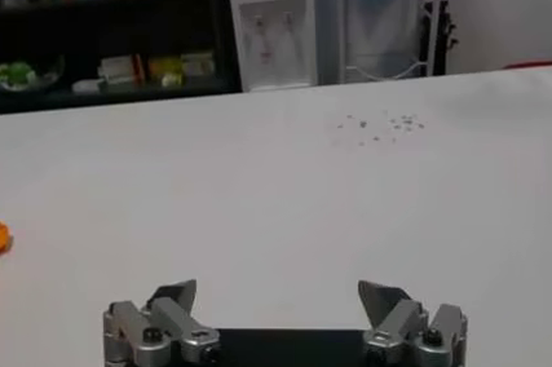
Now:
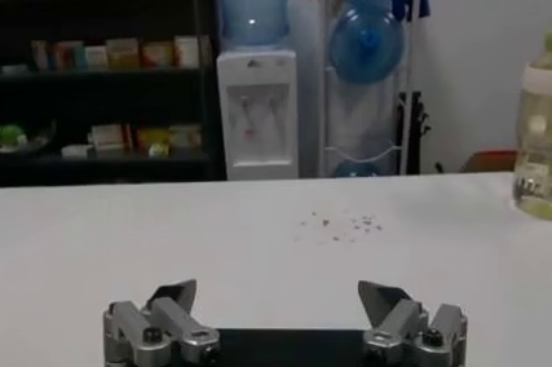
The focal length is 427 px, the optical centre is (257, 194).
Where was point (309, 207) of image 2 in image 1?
[342, 111]
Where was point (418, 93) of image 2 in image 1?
[445, 2]
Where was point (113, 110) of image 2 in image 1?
[121, 40]
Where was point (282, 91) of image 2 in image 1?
[299, 6]
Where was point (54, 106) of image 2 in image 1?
[61, 40]
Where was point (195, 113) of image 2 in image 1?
[208, 38]
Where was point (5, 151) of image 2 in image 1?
[16, 90]
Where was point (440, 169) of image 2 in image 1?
hidden
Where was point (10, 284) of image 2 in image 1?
[38, 200]
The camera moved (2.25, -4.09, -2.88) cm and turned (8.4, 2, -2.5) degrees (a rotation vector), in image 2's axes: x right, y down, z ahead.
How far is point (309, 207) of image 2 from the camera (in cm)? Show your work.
Match in image 1: (342, 111)
Lens distortion: small
Corrected for the turn = (342, 111) rotated by (-8.4, -2, 2.5) degrees = (327, 178)
Parallax in y = 178 - 207 = -29 px
Pixels from centre = 178 - 194 = -16 px
Depth = (focal length · move down - pixels from centre · move ahead) / parallax = (427 · (-4.09) - (-16) · (-2.88)) / (-29) = (-1746.43 - 46.08) / (-29) = -1792.51 / (-29) = 61.8 cm
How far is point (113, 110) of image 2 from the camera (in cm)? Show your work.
Match in image 1: (121, 40)
Lens distortion: small
Corrected for the turn = (121, 40) rotated by (-8.4, -2, 2.5) degrees = (116, 101)
Parallax in y = 101 - 110 = -9 px, too small to triangulate
Estimated depth ≈ 205.9 cm
